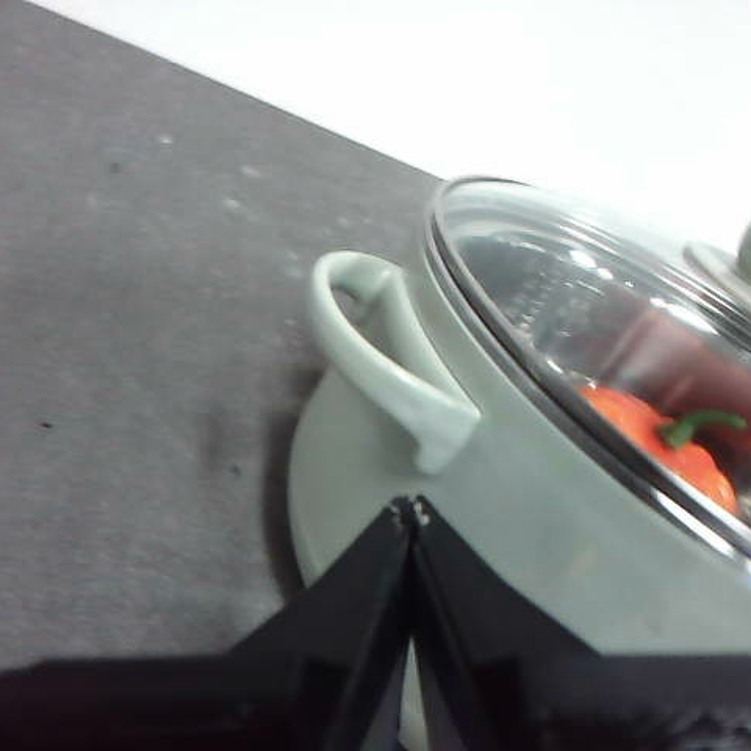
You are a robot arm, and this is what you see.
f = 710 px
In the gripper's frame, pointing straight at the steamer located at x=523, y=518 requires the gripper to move down.
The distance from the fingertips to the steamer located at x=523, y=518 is 6.2 centimetres.
